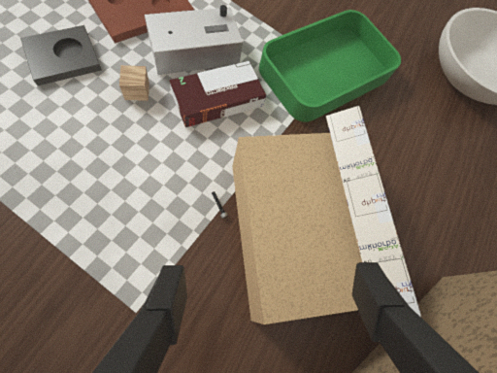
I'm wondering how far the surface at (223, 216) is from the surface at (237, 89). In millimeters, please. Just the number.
126

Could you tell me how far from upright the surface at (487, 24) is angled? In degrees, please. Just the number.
23

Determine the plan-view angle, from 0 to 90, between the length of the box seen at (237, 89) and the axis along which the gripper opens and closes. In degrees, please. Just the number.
22

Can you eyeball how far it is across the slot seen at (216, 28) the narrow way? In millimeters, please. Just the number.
9

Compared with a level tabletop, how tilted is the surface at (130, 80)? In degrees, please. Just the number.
2

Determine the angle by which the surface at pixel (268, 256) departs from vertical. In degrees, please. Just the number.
90

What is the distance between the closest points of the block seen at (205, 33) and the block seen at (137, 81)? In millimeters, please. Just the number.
12

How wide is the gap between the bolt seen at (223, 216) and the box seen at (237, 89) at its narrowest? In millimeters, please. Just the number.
73

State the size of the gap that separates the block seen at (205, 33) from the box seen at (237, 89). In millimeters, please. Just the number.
14

